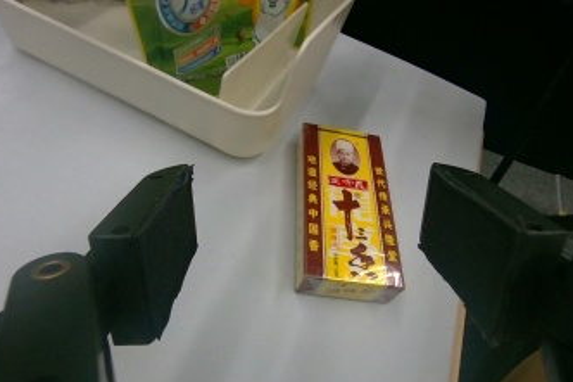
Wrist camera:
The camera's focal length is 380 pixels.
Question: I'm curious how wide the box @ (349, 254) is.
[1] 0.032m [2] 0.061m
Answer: [2] 0.061m

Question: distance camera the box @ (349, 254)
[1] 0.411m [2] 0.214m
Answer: [2] 0.214m

